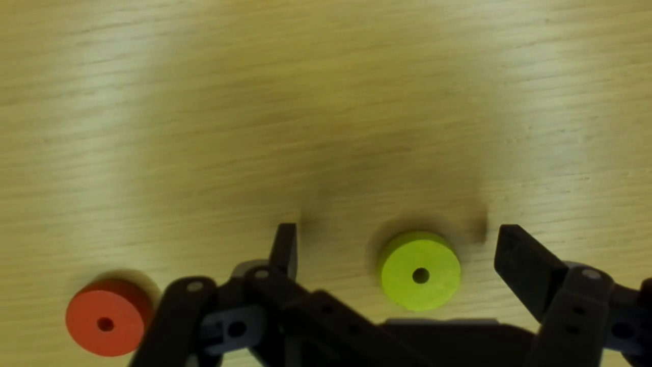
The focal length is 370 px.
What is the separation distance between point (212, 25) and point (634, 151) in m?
0.183

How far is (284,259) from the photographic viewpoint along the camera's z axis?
126 mm

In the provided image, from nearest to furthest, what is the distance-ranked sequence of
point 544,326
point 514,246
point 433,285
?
1. point 544,326
2. point 514,246
3. point 433,285

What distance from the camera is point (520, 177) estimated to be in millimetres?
163

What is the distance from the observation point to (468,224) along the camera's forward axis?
169 millimetres

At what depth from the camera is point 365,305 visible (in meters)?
0.181

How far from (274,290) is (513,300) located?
0.131 metres

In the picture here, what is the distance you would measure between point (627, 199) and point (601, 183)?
0.049 ft

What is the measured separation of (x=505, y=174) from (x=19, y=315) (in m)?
0.237

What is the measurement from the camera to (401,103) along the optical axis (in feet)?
0.506

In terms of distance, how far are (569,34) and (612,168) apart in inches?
2.42

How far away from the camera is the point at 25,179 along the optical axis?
163mm

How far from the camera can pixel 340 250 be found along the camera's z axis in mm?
173

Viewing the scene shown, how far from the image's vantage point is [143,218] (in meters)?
0.168

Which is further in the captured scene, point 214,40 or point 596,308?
point 214,40

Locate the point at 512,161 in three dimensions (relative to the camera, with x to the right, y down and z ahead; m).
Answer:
(0.080, -0.010, 0.161)

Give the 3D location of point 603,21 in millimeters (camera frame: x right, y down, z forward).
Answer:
(107, -64, 146)

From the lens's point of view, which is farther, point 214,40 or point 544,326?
point 214,40

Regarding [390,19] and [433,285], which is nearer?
[390,19]

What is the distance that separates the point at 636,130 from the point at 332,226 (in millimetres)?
135

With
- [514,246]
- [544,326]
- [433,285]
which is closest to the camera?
[544,326]

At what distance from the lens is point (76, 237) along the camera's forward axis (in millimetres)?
170

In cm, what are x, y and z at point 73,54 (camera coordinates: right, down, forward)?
(-10.1, -5.2, 14.9)
